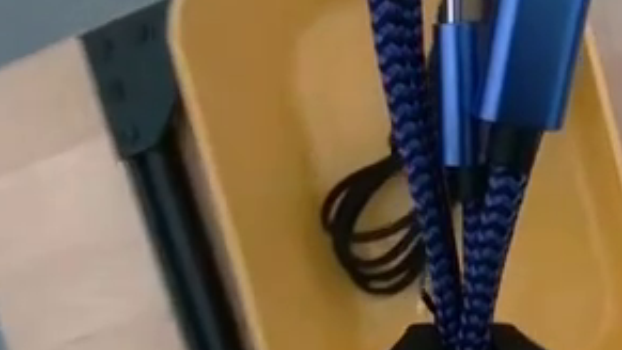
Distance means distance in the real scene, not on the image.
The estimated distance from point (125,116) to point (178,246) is 6.5 cm.
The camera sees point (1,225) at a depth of 39.2 cm.
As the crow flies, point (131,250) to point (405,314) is 14.6 cm.
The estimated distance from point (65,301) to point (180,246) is 8.7 cm.
